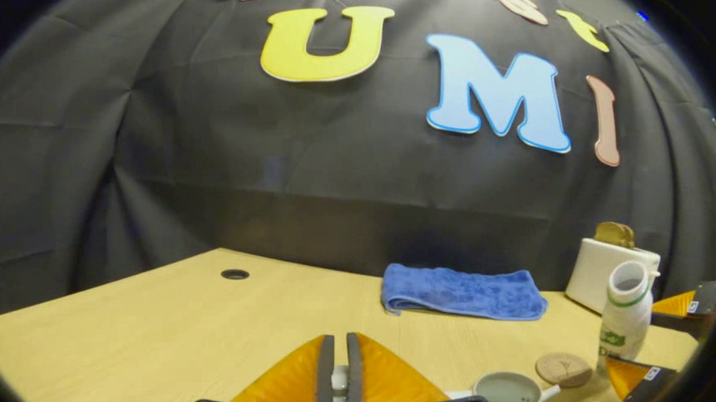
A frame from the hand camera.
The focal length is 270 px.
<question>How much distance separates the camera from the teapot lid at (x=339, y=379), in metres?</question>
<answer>0.086 metres</answer>
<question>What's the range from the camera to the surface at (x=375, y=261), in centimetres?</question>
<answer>60.5 centimetres</answer>
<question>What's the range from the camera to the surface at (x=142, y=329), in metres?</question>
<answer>0.205 metres</answer>
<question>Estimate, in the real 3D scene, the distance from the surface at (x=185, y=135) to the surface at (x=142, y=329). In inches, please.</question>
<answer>22.5 inches</answer>
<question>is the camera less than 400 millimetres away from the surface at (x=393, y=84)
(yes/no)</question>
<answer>no</answer>
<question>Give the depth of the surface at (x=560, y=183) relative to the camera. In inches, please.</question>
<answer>20.0 inches</answer>
